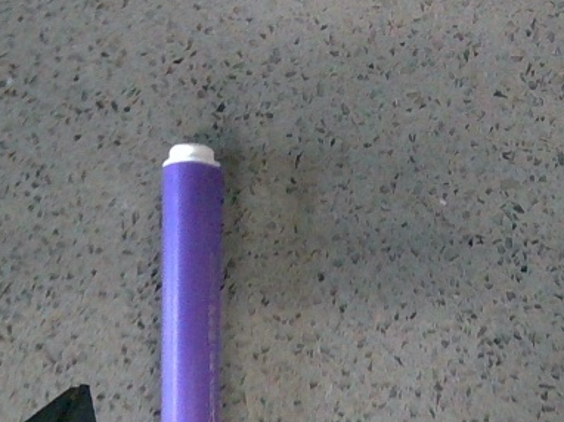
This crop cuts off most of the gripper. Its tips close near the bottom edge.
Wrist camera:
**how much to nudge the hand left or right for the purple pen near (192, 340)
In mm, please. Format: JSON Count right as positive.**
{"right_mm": -29}

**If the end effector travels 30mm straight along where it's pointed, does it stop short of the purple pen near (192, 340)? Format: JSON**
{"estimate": true}

